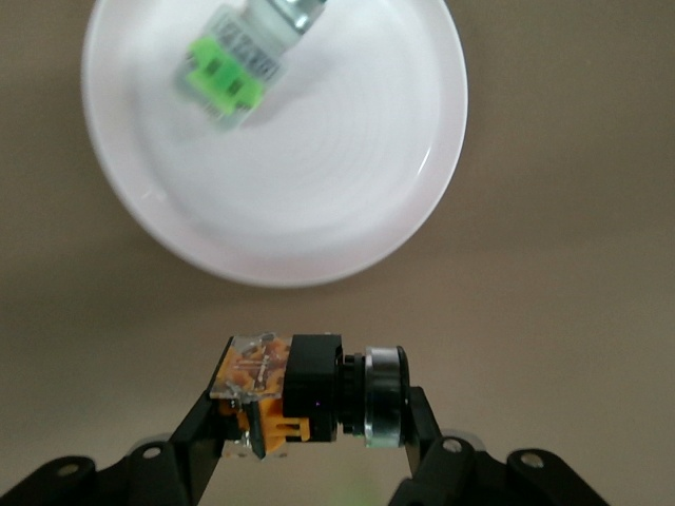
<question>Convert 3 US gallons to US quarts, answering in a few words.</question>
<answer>12 quarts</answer>
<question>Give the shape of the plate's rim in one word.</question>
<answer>Round</answer>
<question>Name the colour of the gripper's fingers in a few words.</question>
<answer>Black</answer>
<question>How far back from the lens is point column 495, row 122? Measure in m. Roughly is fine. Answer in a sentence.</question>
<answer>The depth is 0.23 meters.</answer>
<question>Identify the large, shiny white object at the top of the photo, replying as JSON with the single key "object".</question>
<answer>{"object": "plate"}</answer>
